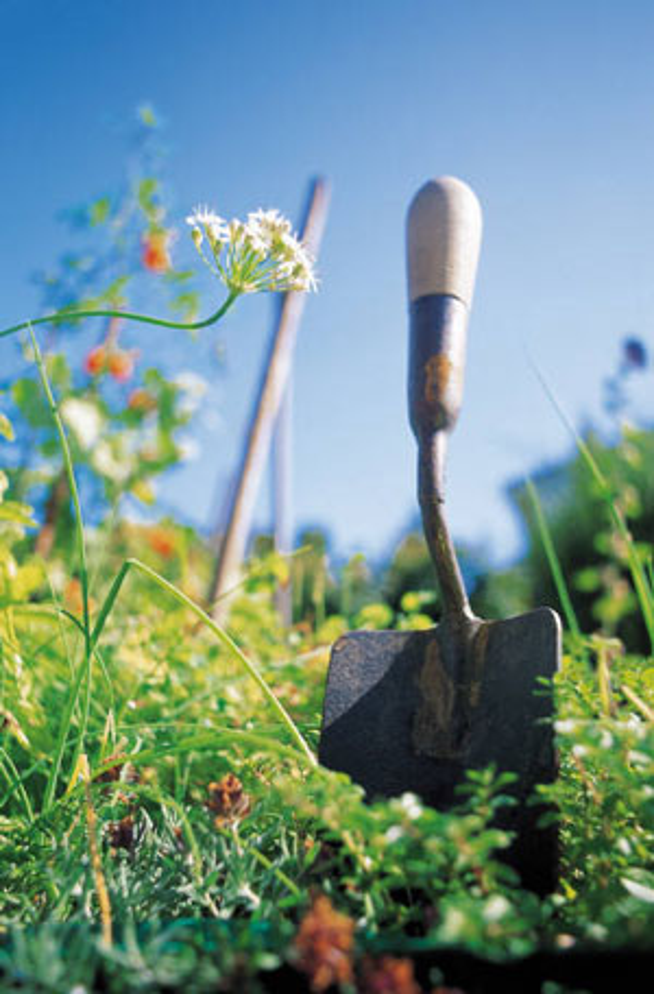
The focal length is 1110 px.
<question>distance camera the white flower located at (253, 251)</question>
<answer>0.376 m from the camera.</answer>
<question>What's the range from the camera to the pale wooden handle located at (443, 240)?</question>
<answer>The camera is 0.421 m from the pale wooden handle located at (443, 240).</answer>
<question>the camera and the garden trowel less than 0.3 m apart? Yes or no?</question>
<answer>No.</answer>
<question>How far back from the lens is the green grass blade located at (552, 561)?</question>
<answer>The depth is 0.409 m.</answer>
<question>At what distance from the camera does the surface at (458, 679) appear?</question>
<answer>It's about 0.398 m away.</answer>
